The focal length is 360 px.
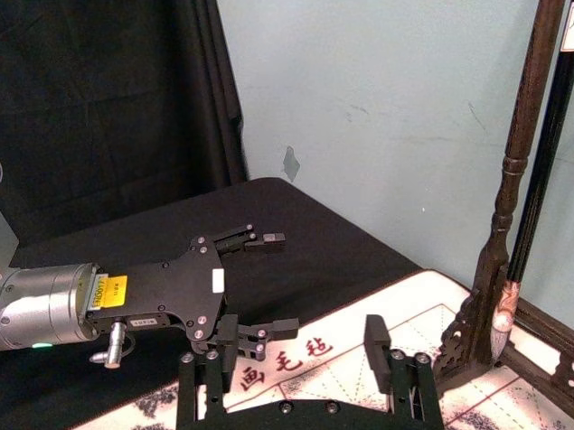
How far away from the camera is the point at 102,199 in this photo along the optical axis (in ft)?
2.741

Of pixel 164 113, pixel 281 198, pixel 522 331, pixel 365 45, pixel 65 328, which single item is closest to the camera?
pixel 65 328

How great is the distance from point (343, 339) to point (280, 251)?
13.2 centimetres

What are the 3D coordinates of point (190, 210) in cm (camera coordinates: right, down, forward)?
(-18.3, -1.0, 67.1)

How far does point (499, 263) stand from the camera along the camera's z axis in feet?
0.803

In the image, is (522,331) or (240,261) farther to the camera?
(240,261)

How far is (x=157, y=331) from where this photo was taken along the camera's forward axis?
402 mm

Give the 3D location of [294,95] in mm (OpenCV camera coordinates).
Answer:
(13, -208, 618)

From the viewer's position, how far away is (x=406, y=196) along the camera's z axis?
1.491ft

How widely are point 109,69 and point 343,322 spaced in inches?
28.39

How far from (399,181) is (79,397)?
0.424 metres

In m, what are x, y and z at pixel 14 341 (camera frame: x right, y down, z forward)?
(-0.183, 0.085, 0.236)

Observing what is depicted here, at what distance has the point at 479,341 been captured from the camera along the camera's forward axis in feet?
0.923

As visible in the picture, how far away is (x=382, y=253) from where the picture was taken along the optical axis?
19.17 inches

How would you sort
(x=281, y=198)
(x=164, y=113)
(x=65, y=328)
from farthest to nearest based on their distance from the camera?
(x=164, y=113) > (x=281, y=198) > (x=65, y=328)

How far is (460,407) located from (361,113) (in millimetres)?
355

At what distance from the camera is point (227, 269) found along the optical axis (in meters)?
0.489

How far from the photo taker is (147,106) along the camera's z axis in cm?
82.5

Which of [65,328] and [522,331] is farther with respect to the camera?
[522,331]

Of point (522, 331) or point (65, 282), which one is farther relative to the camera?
point (522, 331)

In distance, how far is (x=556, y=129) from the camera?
6.91 inches

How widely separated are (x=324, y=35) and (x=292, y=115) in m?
0.170

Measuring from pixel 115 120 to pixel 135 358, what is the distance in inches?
23.79
